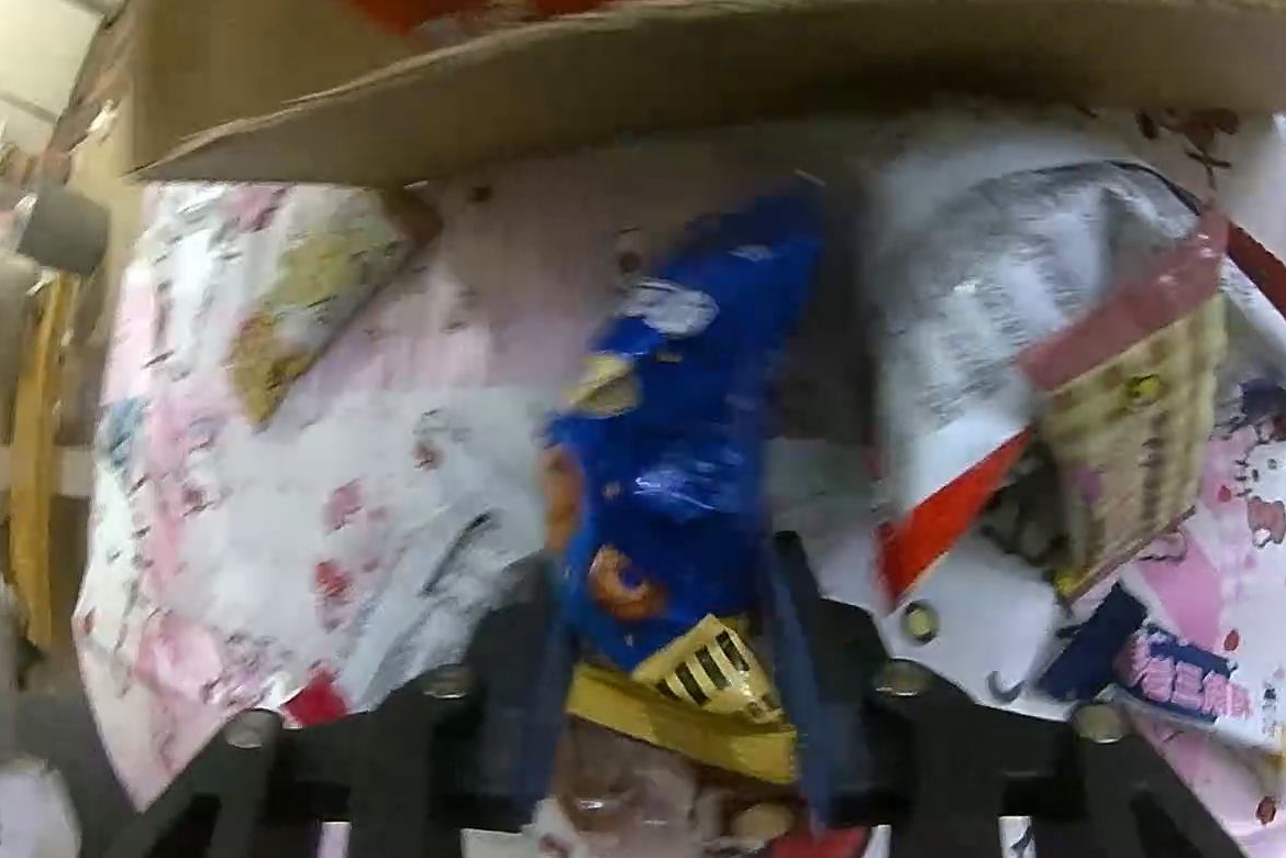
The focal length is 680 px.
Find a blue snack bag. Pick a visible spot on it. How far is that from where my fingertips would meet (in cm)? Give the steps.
Where the fingertips would meet: pixel (680, 568), depth ≈ 12.9 cm
Blue snack bag: pixel (656, 441), depth ≈ 10.4 cm
Ahead = object depth - fingertip depth = 10.4 - 12.9 = -2.5 cm
Right of the fingertips ≈ -0.4 cm
Down from the fingertips ≈ -2.7 cm
Straight-line distance = sqrt(ahead^2 + right^2 + down^2) = sqrt((-2.5)^2 + (-0.4)^2 + (-2.7)^2) = 3.7 cm
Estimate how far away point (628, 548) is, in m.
0.103
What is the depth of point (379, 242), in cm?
19.9
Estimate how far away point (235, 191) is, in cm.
23.9
